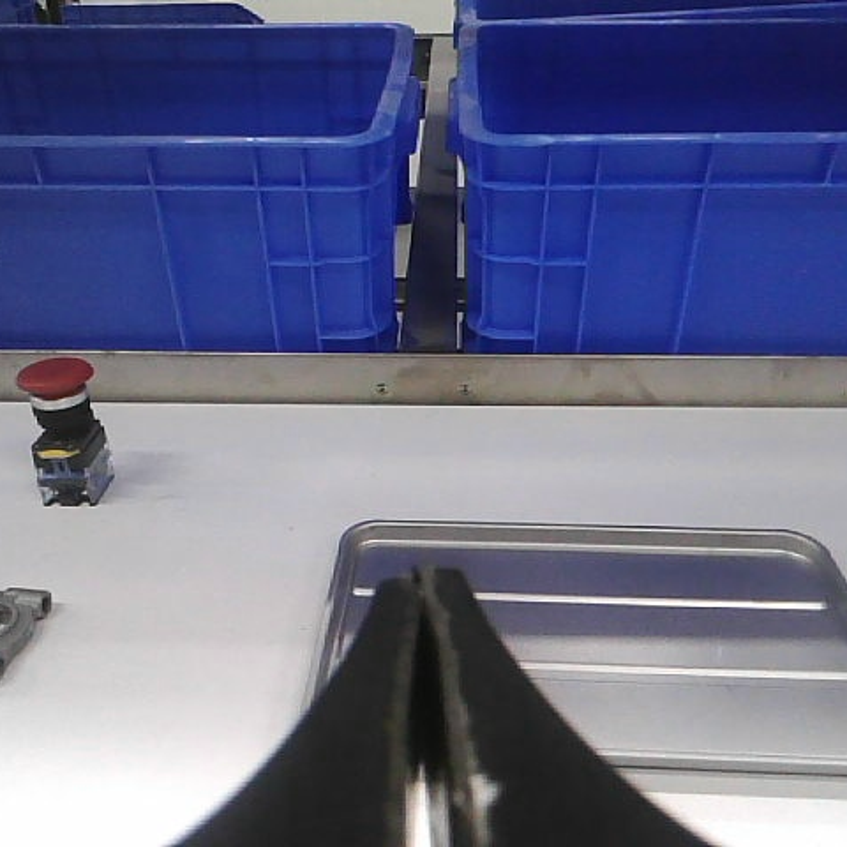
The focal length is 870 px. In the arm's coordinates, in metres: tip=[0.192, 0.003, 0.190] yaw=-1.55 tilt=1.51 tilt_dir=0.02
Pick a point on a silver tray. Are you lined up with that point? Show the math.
Silver tray: pixel (690, 648)
Spot straight below the gripper: below the image
Offset right in the image ≈ 0.110 m
Offset up in the image ≈ 0.205 m
Image right, in the arm's axes = (cos(yaw), sin(yaw)) = (cos(-1.55), sin(-1.55)) = (0.021, -1.000)
Image up, in the arm's axes = (-sin(yaw), cos(yaw)) = (1.000, 0.021)
Move = offset right × image right + offset up × image up = 0.110 × (0.021, -1.000) + 0.205 × (1.000, 0.021) = (0.207, -0.106) m
Target = tip + move = (0.192, 0.003) + (0.207, -0.106) = (0.399, -0.103) m
Length of the move = √(0.207² + (-0.106)²) = 0.233 m
Lined up (within 0.02 m)? 0.233 ≥ 0.02, so no
